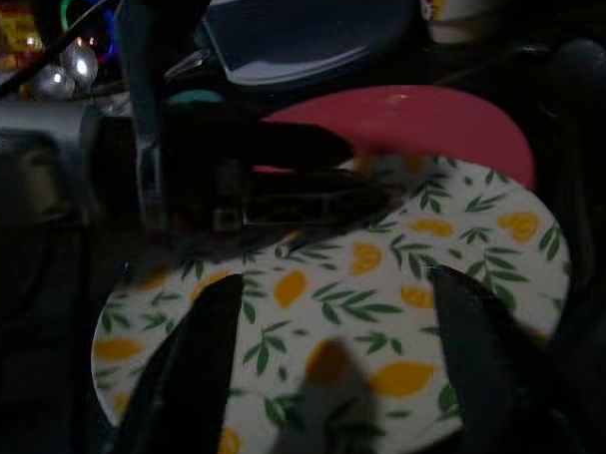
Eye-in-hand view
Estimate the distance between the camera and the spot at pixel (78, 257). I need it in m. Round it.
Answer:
approximately 0.27 m
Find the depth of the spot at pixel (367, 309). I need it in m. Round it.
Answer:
approximately 0.14 m
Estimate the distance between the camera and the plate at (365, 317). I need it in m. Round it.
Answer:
approximately 0.14 m
